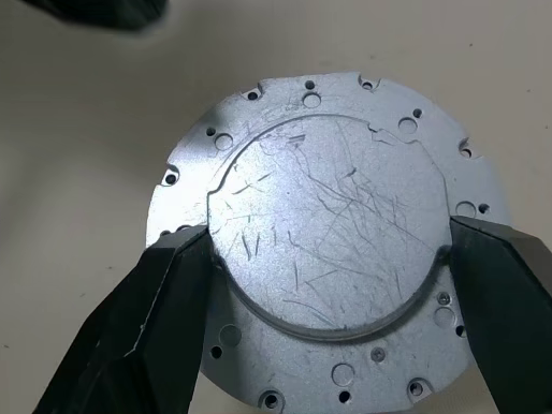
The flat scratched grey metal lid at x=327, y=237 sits 95 millimetres from the camera.
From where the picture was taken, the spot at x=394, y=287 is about 92 millimetres away.
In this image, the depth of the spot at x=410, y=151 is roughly 101 millimetres.
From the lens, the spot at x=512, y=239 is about 77 millimetres away.
